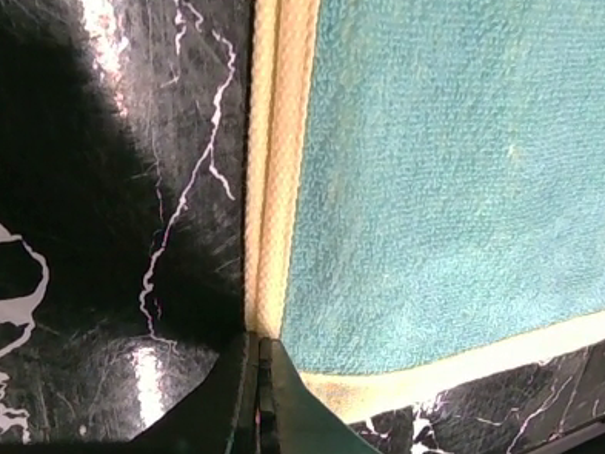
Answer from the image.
The camera is separated from the surface at <6, 254> by 110mm.
Of the surface at <528, 348> and the surface at <51, 353>, the one sitting further away is the surface at <528, 348>.
In this image, the depth of the surface at <300, 177> is roughly 130mm.
In this image, the depth of the surface at <117, 371> is roughly 135mm.
Measured from the camera, the surface at <328, 257> is 143mm away.
distance from the surface at <117, 371> to the surface at <51, 353> is roughly 17mm
The surface at <279, 156> sits 126mm from the camera.
